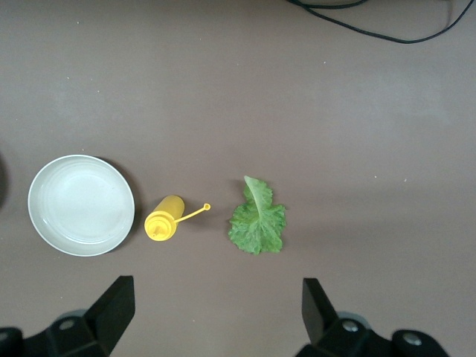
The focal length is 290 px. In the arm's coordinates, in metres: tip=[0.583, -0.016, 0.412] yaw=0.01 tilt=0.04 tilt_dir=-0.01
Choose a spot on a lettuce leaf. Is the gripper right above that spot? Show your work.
Lettuce leaf: at (258, 221)
Going straight down, the gripper lands at: (224, 185)
Offset right in the image: about 0.065 m
Offset up in the image: about -0.069 m
Image right, in the arm's axes = (cos(yaw), sin(yaw)) = (cos(0.01), sin(0.01)) = (1.000, 0.010)
Image up, in the arm's axes = (-sin(yaw), cos(yaw)) = (-0.010, 1.000)
Move = offset right * image right + offset up * image up = 0.065 * (1.000, 0.010) + (-0.069) * (-0.010, 1.000) = (0.066, -0.068) m
Target = tip + move = (0.583, -0.016) + (0.066, -0.068) = (0.649, -0.084) m
Length of the move = sqrt(0.066^2 + (-0.068)^2) = 0.095 m
Lined up (within 0.02 m)? 0.095 >= 0.02, so no
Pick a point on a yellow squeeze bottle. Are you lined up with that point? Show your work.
Yellow squeeze bottle: at (161, 222)
Going straight down, the gripper lands at: (224, 185)
Offset right in the image: about -0.093 m
Offset up in the image: about -0.033 m
Image right, in the arm's axes = (cos(yaw), sin(yaw)) = (cos(0.01), sin(0.01)) = (1.000, 0.010)
Image up, in the arm's axes = (-sin(yaw), cos(yaw)) = (-0.010, 1.000)
Move = offset right * image right + offset up * image up = -0.093 * (1.000, 0.010) + (-0.033) * (-0.010, 1.000) = (-0.093, -0.034) m
Target = tip + move = (0.583, -0.016) + (-0.093, -0.034) = (0.490, -0.050) m
Length of the move = sqrt((-0.093)^2 + (-0.034)^2) = 0.099 m
Lined up (within 0.02 m)? 0.099 >= 0.02, so no
